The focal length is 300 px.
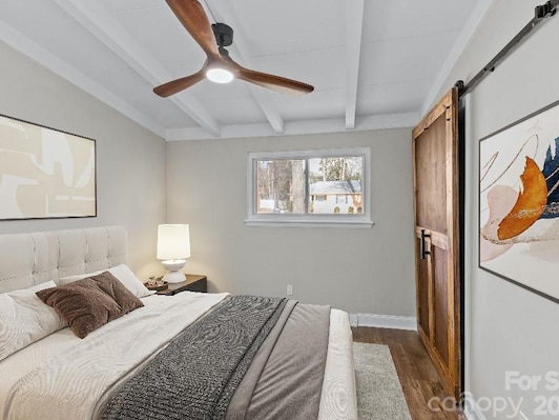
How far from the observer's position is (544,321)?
1.31 m

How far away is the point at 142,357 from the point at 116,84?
2.66 metres

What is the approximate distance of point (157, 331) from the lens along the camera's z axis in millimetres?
2022

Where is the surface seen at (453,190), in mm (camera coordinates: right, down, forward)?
(1220, -141, 2149)

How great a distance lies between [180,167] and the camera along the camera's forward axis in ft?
13.9

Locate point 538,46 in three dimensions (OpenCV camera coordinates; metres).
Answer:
(1.14, -0.71, 1.34)

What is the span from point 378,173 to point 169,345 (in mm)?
2937

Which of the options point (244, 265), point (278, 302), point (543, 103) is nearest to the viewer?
point (543, 103)

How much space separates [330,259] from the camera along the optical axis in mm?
3828

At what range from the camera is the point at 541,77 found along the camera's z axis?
52.2 inches

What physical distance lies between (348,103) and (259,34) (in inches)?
48.5

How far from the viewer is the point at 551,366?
4.23ft

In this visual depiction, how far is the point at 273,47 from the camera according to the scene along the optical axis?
2.38 meters

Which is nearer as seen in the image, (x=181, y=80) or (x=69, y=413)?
(x=69, y=413)

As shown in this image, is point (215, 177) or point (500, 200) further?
point (215, 177)

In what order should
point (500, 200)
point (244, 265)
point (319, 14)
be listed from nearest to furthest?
point (500, 200)
point (319, 14)
point (244, 265)

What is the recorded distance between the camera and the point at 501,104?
5.46ft

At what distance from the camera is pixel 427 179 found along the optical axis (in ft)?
9.72

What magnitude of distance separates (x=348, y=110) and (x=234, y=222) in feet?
6.56

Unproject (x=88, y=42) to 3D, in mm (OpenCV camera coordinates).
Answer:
(-1511, -1323, 2396)

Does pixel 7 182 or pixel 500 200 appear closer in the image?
pixel 500 200

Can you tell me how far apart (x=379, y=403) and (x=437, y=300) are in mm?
1029

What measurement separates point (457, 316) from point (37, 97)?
12.0ft
